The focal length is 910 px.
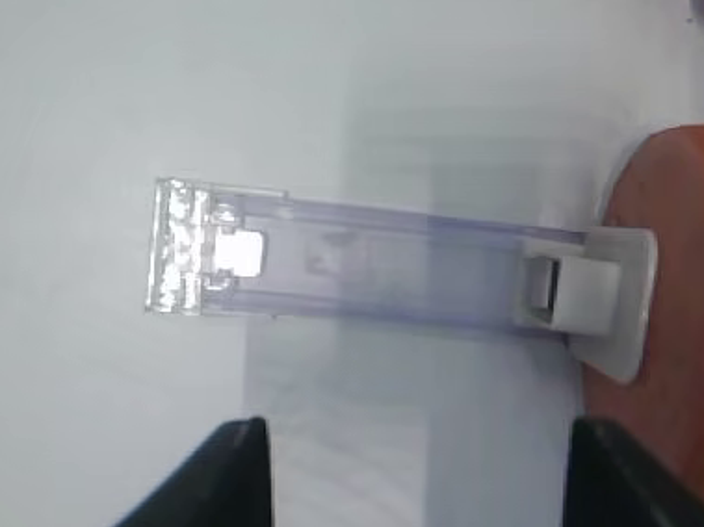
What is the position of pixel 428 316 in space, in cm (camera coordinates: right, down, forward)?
(2.3, 1.6, 27.2)

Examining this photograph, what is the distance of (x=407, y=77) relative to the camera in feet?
0.878

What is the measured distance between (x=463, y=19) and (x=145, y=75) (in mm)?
94

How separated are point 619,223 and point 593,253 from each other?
0.015m

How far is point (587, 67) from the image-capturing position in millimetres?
269

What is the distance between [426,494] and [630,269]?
0.326 feet

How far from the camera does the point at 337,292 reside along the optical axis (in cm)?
27.1

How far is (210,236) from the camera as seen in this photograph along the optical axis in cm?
26.9

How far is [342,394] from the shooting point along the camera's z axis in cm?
27.4

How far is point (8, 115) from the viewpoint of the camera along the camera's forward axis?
10.43 inches

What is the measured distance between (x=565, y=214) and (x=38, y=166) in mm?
154

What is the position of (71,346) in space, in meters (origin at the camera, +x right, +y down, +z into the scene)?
(-0.080, 0.024, 0.270)

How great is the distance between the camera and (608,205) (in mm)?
255

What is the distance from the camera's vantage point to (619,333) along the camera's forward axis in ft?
0.735

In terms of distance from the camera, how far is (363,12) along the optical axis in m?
0.266

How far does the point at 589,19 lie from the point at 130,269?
154mm

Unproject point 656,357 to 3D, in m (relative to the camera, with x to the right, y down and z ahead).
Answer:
(0.070, 0.022, 0.205)

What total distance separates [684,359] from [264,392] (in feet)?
0.420
